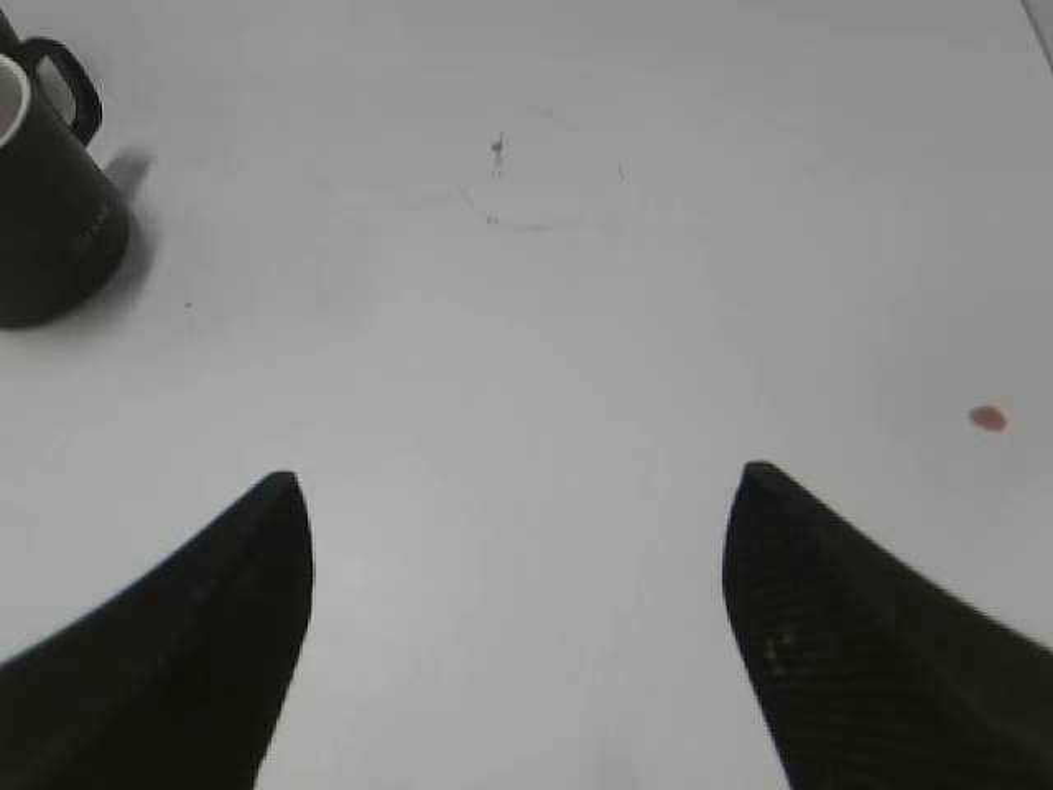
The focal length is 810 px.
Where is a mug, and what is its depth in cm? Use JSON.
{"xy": [63, 214], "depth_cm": 34.8}
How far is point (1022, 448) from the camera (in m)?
0.34
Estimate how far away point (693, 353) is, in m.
0.37
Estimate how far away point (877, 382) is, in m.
0.36
